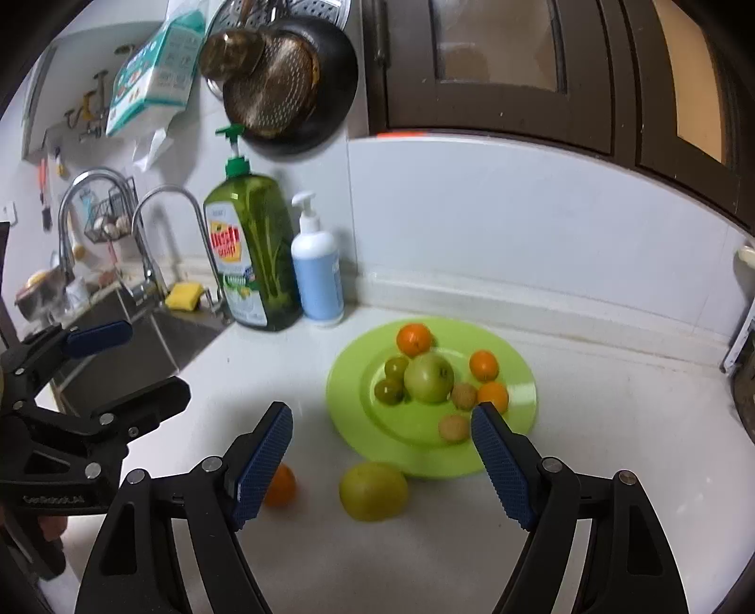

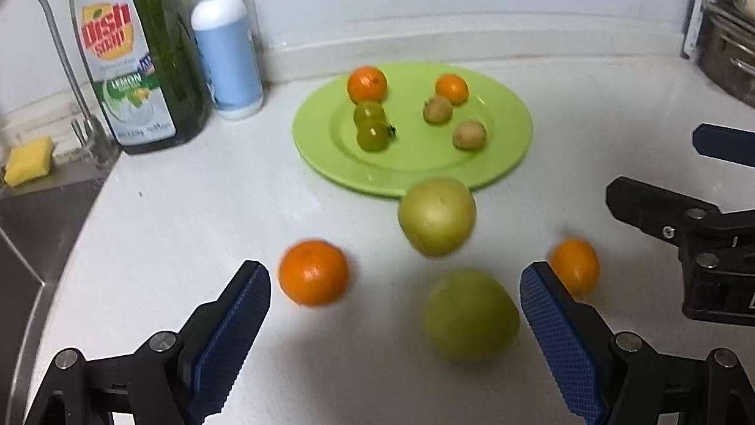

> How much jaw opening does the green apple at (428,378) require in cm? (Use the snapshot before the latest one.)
5.0cm
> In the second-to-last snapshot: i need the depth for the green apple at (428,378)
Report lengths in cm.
26.8cm
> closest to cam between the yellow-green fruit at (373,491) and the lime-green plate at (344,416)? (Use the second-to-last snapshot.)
The yellow-green fruit
